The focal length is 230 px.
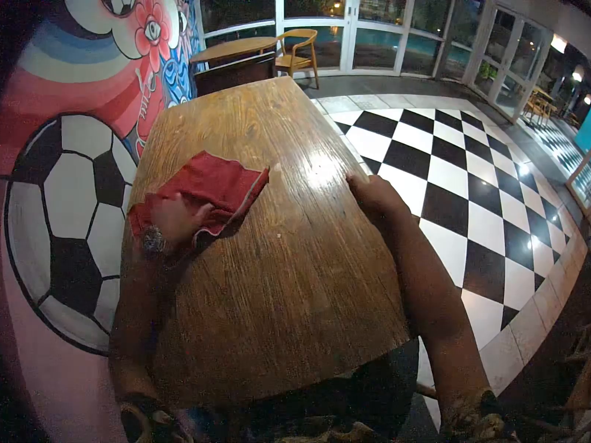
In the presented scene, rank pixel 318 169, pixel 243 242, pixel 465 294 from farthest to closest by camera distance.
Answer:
1. pixel 465 294
2. pixel 318 169
3. pixel 243 242

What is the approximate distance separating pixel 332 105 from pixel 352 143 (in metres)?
0.716

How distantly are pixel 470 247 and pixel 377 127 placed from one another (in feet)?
4.305

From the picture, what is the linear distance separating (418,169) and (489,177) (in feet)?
2.468

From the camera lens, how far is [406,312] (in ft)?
1.095

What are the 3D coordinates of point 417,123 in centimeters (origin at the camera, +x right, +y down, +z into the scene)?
(121.1, -101.4, 190.2)

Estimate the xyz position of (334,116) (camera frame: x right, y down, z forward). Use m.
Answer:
(0.351, -0.993, 1.964)

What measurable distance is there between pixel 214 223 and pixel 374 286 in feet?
1.089

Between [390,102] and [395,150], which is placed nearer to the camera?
[395,150]

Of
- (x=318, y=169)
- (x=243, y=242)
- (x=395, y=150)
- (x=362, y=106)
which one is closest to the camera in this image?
(x=243, y=242)

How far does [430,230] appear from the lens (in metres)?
1.217

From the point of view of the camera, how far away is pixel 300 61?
201.0cm

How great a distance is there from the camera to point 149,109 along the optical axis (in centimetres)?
73.2

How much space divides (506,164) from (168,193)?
266.2cm

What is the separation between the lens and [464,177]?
1.485 m

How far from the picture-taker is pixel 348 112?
1982 mm

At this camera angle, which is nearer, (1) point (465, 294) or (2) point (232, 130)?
(2) point (232, 130)

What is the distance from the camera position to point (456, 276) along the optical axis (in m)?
1.014

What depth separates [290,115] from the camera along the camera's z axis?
679 millimetres

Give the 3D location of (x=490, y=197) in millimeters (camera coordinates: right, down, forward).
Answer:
(1646, -223, 1393)

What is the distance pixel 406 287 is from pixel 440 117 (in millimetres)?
2473

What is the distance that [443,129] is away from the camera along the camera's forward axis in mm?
1819
